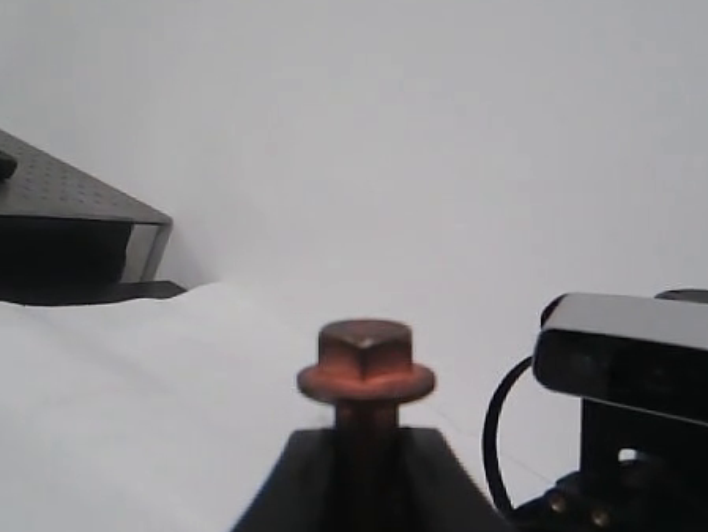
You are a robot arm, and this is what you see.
the copper-coloured hex-flange bolt at (368, 362) vs the point at (611, 236) farther: The point at (611, 236).
measured distance the copper-coloured hex-flange bolt at (368, 362) to the point at (174, 450): 438 mm.
sensor-to-point at (626, 163) distance: 691 mm.
the point at (606, 253) distance from viewpoint: 700 mm.
estimated depth of the point at (423, 318): 776 mm.
the point at (174, 450) depth from viewpoint: 511 mm.
depth of the point at (14, 32): 988 mm.
the point at (7, 13) camera distance: 990 mm.
